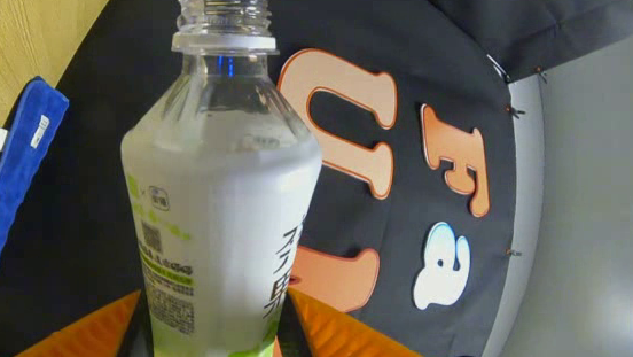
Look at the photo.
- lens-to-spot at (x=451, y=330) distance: 0.83 m
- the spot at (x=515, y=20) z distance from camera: 1.02 m
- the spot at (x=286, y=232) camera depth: 0.09 m
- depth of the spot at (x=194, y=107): 0.08 m
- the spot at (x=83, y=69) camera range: 0.46 m
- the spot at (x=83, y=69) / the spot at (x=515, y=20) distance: 1.28 m
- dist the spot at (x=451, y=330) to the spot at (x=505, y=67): 1.10 m
